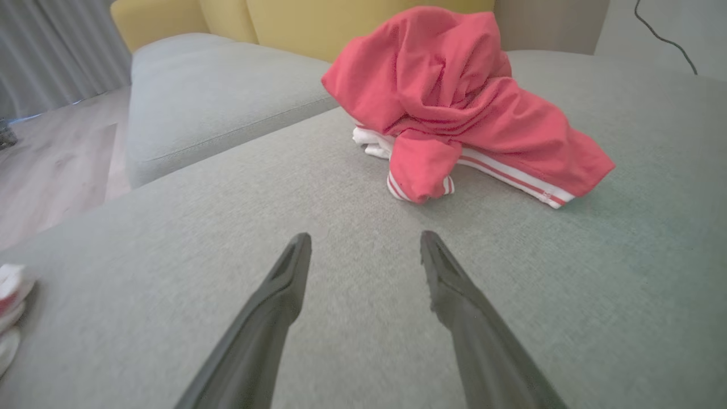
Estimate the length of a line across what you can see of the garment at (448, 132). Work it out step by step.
Real size ~ 12.0 cm
Edge pixels: (386, 183), (514, 80)
Size in pixels = sqrt((514 - 386)**2 + (183 - 80)**2) = 164 px
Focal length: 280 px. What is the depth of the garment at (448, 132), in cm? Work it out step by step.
Depth = focal length * real size / size in pixels = 280 * 12.0 / 164 = 20.5 cm
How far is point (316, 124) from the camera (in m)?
0.368
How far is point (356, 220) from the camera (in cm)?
21.6
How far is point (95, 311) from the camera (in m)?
0.185
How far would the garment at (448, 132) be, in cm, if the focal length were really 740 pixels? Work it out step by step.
Depth = focal length * real size / size in pixels = 740 * 12.0 / 164 = 54.1 cm
